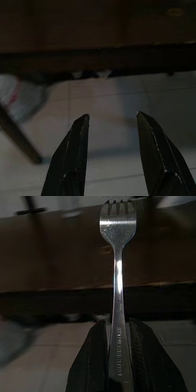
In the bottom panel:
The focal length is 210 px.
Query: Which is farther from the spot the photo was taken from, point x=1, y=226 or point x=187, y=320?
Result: point x=187, y=320
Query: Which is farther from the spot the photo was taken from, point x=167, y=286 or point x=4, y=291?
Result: point x=4, y=291
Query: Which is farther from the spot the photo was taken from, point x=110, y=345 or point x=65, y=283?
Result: point x=65, y=283
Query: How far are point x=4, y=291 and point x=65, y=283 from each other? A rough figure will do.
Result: 10 cm
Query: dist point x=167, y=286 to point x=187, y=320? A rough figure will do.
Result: 97 cm
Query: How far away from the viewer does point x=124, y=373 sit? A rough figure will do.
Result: 8 cm
